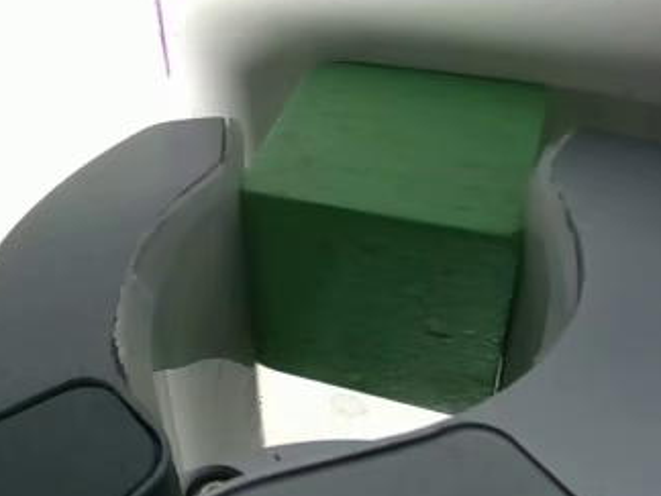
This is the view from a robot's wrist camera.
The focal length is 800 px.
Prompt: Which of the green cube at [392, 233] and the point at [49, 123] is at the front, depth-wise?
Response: The green cube at [392, 233].

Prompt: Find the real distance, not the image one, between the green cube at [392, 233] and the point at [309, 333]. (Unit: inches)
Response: About 0.9 inches.

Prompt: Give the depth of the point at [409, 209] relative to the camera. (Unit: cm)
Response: About 10.6 centimeters.

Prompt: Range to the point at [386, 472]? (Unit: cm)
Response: About 6.3 centimeters.

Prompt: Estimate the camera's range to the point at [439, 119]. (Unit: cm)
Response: About 12.3 centimeters.

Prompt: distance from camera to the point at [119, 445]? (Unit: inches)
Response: About 2.7 inches.

